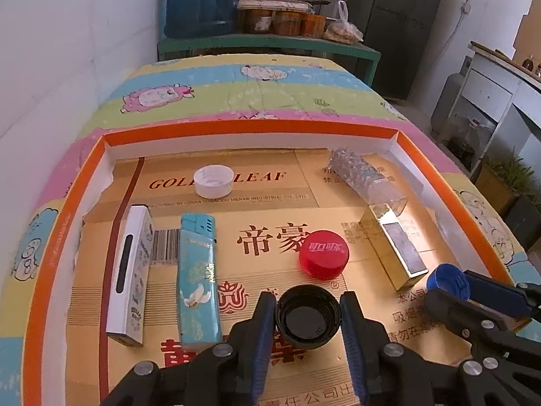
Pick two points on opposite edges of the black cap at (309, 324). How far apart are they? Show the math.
Physical size ~ 3.1 cm
Opposite edges: (303, 284), (313, 349)
Size in the image = sqrt((313 - 303)**2 + (349 - 284)**2) = 66 px
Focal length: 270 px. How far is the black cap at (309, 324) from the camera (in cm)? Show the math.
Depth = focal length * physical size / size in the image = 270 * 3.1 / 66 = 12.7 cm
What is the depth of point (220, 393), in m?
0.062
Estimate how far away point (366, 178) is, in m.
0.204
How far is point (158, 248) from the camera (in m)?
0.147
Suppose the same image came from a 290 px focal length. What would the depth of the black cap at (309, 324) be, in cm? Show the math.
Depth = focal length * physical size / size in the image = 290 * 3.1 / 66 = 13.6 cm
